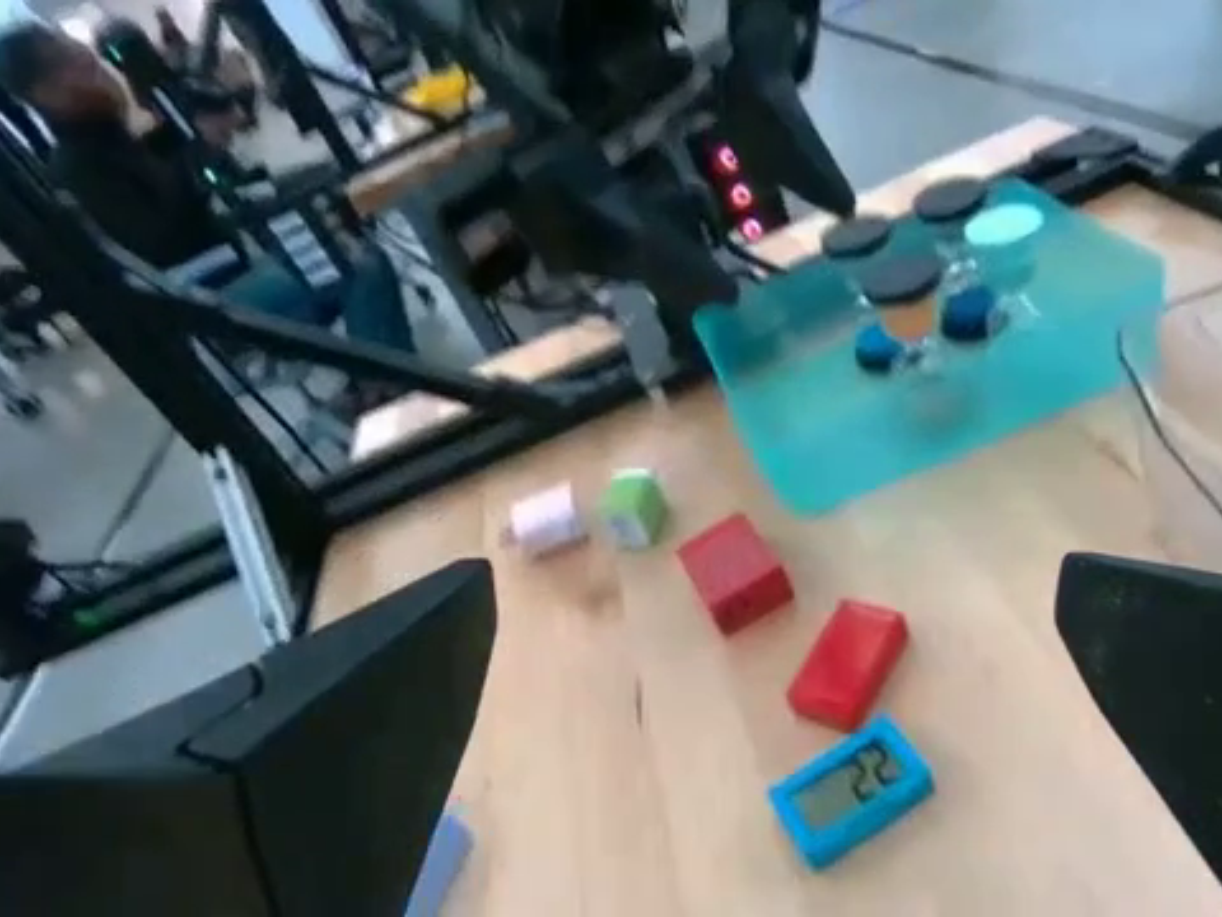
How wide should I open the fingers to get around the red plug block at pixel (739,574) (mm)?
45 mm

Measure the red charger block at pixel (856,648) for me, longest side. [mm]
64 mm

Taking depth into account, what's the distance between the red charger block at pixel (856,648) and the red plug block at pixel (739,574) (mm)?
79 mm

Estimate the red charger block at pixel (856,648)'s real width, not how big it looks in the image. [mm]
36 mm

